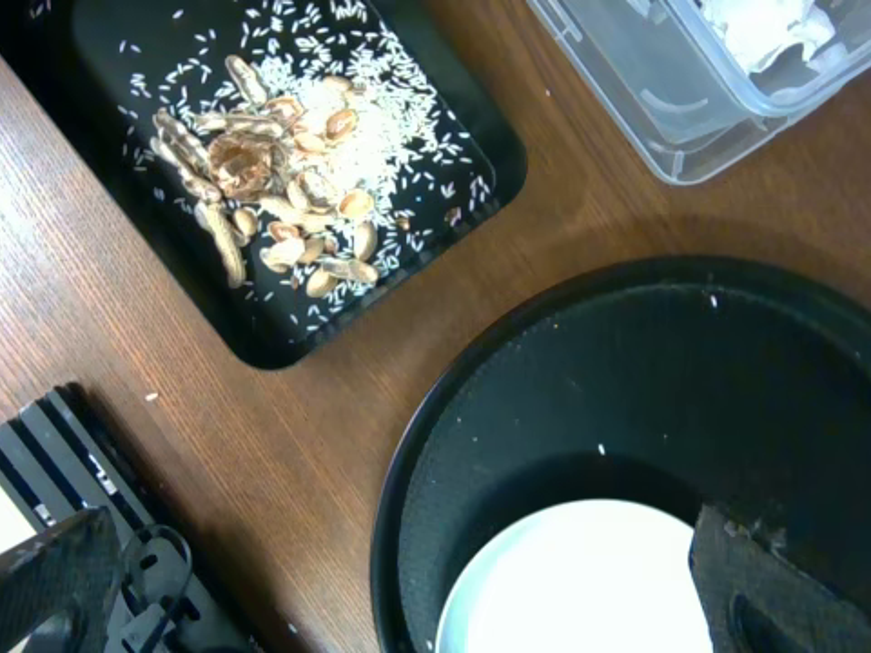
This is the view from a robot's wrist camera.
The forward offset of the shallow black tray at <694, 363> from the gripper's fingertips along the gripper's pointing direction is 23.9 cm.
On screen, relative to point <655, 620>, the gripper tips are higher.
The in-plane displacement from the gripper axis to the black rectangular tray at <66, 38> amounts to 20.1 cm to the left and 7.4 cm up.
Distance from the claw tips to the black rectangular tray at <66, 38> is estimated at 37.4 cm.
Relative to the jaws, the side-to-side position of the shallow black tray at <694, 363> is 17.0 cm to the right.
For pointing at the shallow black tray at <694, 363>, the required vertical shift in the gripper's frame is down.
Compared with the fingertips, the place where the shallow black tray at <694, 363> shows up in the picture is higher.
